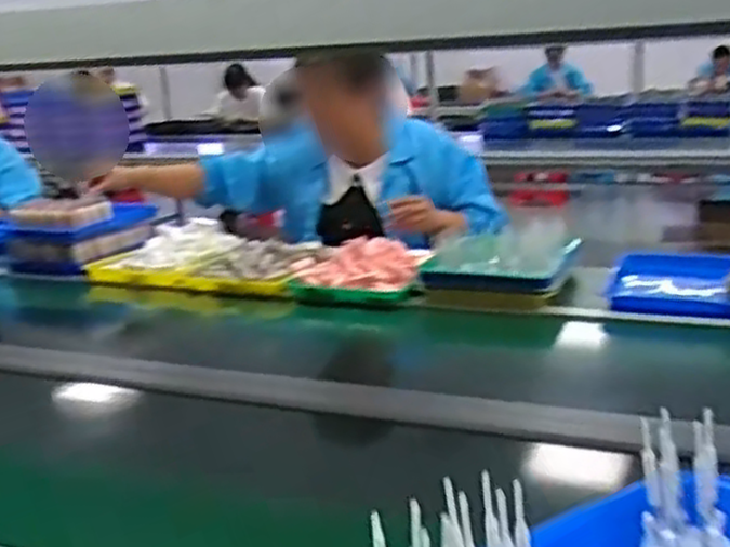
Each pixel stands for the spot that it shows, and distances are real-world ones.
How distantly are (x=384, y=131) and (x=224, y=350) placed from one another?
62.3cm

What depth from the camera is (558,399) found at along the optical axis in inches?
64.20

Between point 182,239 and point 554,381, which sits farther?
point 182,239

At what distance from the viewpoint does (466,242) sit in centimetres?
156.1

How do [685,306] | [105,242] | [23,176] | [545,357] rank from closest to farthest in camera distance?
[685,306] < [545,357] < [105,242] < [23,176]

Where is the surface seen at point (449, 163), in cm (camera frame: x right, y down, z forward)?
(17.9, -23.3, 184.1)

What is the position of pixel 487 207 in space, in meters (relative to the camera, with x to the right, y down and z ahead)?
(0.254, -0.138, 1.797)

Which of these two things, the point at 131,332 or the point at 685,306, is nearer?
the point at 685,306

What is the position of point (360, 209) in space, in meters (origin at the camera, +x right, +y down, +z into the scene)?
(-0.009, -0.141, 1.895)

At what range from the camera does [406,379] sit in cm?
176.0

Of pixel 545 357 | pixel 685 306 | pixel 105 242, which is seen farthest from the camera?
pixel 105 242

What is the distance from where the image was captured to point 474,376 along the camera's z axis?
171.2 centimetres

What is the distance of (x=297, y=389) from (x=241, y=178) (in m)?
0.931

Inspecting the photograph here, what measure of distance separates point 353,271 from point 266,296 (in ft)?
0.547

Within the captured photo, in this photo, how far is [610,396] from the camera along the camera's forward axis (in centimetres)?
155.9

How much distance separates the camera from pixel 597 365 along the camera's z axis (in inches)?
61.28

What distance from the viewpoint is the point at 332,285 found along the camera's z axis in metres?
1.554

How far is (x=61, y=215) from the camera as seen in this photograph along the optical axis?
1774mm

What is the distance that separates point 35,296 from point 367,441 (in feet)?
2.517

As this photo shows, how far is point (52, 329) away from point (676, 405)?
125.7 centimetres

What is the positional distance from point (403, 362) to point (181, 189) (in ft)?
2.153

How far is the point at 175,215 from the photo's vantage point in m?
1.926

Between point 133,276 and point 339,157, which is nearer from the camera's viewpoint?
point 133,276
